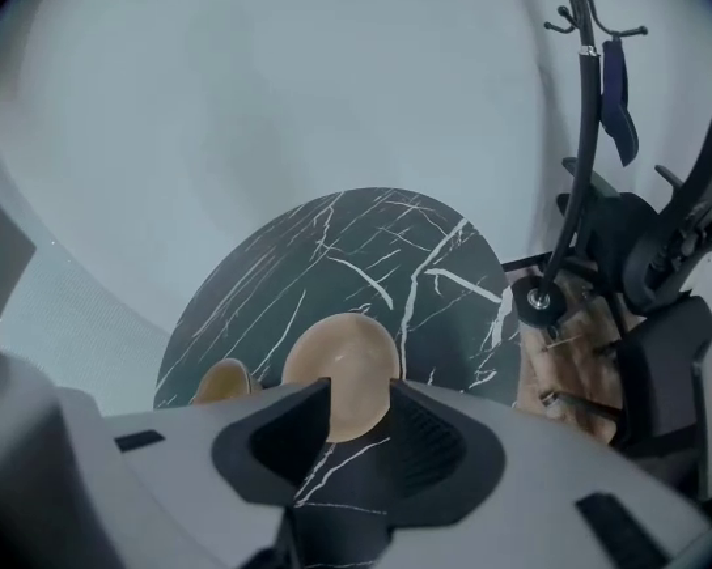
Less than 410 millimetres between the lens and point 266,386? Yep.
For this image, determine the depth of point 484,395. ~147 millimetres.
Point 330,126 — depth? ~508 millimetres.
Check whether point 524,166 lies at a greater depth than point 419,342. Yep.
